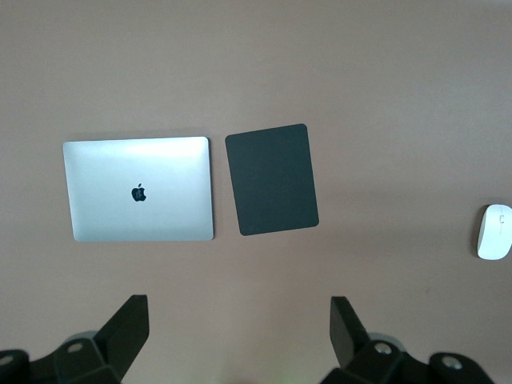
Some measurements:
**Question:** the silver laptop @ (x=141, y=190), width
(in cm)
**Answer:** 20.9 centimeters.

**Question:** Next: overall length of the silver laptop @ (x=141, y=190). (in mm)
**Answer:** 303 millimeters.

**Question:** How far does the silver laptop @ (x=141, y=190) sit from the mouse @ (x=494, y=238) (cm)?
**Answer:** 70.8 centimeters.

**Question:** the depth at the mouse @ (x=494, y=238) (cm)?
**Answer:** 59.8 centimeters.

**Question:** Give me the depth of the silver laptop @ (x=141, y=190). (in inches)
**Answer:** 25.0 inches.

